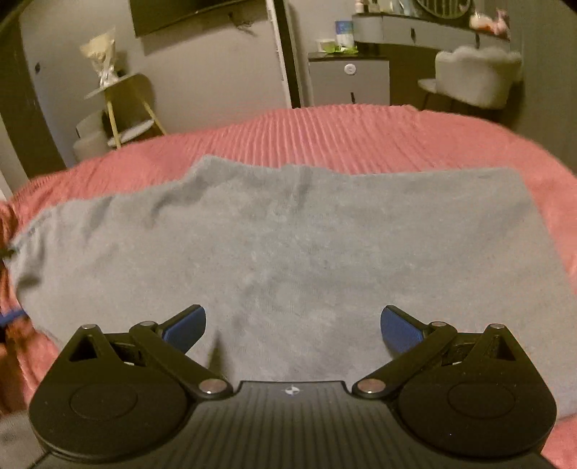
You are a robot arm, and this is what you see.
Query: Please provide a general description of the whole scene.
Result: The photo shows a room with a bed covered by a pink ribbed bedspread, on which a large grey piece is spread out. A black two-fingered gripper with blue pads occupies the foreground. In the background are a small side table, a dark screen on the wall, cabinets, a round mirror and a pale chair.
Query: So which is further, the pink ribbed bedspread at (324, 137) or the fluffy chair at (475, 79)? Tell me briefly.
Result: The fluffy chair.
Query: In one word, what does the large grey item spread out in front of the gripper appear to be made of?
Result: Fabric
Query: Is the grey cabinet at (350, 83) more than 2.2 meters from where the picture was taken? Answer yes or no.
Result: No
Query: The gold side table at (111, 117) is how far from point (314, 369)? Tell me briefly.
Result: Around 2.133 meters, point to point.
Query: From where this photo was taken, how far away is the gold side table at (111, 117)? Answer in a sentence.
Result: That's 1.486 meters.
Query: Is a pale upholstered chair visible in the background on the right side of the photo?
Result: Yes, a pale upholstered chair is visible in the background on the right.
